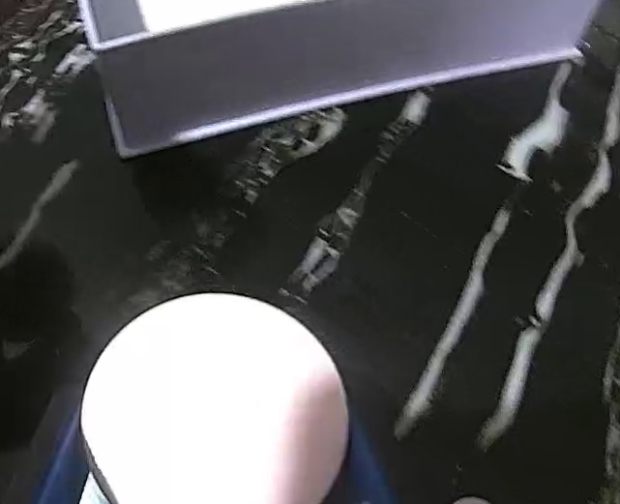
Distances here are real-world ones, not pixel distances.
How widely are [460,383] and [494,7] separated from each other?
0.148m

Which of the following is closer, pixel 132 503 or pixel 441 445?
pixel 132 503

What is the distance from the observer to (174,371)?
0.347ft

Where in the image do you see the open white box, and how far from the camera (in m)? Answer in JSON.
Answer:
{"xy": [353, 58], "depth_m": 0.223}

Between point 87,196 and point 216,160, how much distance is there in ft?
0.172

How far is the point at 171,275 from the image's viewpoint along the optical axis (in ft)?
0.678

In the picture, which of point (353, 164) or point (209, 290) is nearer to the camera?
point (209, 290)

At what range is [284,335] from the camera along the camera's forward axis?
11.1 centimetres

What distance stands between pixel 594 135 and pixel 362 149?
4.47 inches

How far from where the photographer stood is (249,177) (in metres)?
0.225

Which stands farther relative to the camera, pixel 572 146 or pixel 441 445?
pixel 572 146

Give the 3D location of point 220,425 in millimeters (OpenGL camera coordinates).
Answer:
(-16, -31, -104)

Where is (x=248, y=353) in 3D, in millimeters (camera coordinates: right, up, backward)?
(-11, -19, -109)

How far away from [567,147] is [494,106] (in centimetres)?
3.7

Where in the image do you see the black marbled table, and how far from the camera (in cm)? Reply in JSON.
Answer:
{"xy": [508, 252], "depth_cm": 22.1}

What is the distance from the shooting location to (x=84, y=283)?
0.202 metres

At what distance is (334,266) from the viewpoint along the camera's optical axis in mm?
213

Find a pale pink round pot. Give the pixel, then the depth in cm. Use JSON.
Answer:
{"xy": [215, 426], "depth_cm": 10.4}

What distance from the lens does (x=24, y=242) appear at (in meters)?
0.207

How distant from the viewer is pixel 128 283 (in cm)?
20.4
